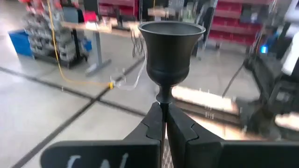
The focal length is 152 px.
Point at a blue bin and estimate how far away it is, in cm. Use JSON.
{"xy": [21, 42], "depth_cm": 277.5}
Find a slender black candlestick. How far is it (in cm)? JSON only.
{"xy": [169, 55], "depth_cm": 8.2}
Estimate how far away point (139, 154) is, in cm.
3.5
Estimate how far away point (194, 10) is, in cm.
338.3
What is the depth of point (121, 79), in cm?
246.3
